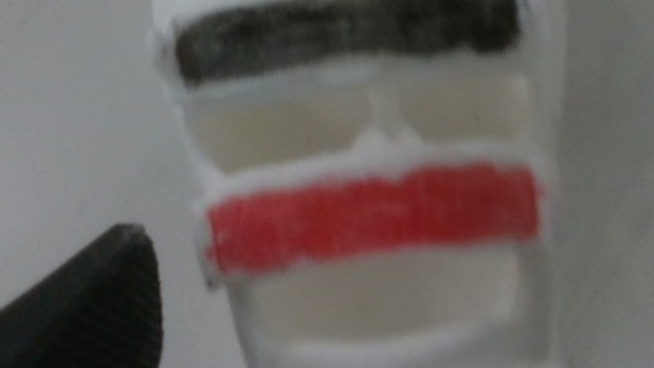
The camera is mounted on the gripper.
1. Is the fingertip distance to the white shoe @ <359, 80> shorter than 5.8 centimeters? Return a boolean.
True
